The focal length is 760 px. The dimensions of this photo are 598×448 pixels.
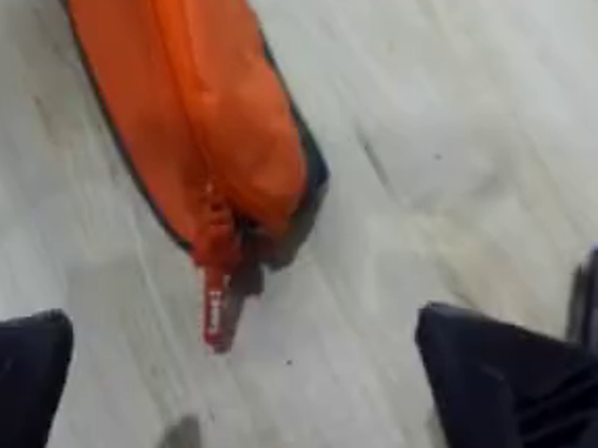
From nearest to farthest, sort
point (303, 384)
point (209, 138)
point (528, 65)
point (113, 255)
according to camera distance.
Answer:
point (209, 138) → point (303, 384) → point (113, 255) → point (528, 65)

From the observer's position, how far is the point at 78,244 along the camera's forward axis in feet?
1.14

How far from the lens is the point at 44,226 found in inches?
13.84

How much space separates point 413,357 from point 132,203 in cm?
14.6

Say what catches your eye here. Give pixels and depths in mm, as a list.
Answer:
- bag (180, 63): 278 mm

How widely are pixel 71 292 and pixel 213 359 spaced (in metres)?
0.07

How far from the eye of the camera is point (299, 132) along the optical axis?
0.35 metres

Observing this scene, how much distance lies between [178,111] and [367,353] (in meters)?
0.13

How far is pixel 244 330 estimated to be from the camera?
33.0 centimetres

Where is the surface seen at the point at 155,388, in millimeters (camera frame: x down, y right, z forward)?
(71, -62, 322)

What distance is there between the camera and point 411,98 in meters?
0.37

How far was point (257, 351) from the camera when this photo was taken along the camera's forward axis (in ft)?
1.07

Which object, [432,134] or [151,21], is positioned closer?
[151,21]

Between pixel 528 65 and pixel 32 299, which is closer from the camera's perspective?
pixel 32 299

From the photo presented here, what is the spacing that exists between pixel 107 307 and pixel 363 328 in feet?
0.37

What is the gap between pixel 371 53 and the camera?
37.6cm

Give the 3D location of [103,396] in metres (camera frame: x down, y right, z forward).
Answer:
(0.075, -0.085, 0.322)

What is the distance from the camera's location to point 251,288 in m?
0.34
